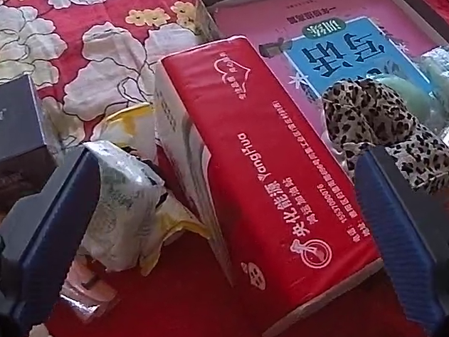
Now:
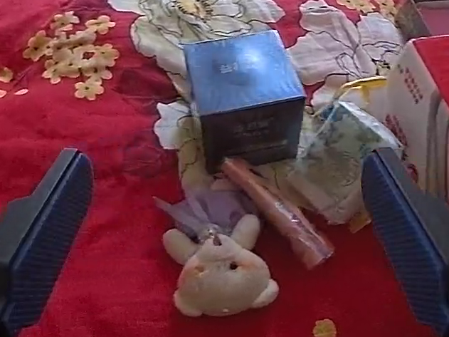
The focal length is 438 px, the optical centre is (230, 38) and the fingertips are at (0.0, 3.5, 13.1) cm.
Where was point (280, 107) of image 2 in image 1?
[23, 159]
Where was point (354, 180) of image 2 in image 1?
[113, 225]
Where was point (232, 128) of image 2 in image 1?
out of view
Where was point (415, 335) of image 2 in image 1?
out of view
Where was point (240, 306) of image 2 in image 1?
out of view
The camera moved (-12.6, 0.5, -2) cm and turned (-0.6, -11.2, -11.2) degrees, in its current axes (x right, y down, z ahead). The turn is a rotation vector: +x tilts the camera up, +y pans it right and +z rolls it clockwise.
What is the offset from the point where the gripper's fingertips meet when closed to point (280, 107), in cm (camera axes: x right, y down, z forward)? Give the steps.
In image 1: (23, 159)
Lens distortion: too large to triangulate
Estimated depth ≈ 29.1 cm
Right of the camera = (x - centre x) · depth / focal length = (280 - 230) · 29.1 / 438 = 3.3 cm
Down from the camera = (y - centre y) · depth / focal length = (107 - 38) · 29.1 / 438 = 4.6 cm
Offset = (right, down, depth) - fingertips = (3.3, 4.6, 29.1) - (0.0, 3.5, 13.1) = (3.3, 1.1, 16.0) cm
Between the fingers? no
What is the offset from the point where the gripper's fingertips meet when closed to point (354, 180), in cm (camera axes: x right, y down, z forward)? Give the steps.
In image 1: (113, 225)
Lens distortion: too large to triangulate
Estimated depth ≈ 27.6 cm
Right of the camera ≈ 8.3 cm
Down from the camera ≈ 9.6 cm
Offset = (right, down, depth) - fingertips = (8.3, 9.6, 27.6) - (0.0, 3.5, 13.1) = (8.3, 6.1, 14.5) cm
Between the fingers? no
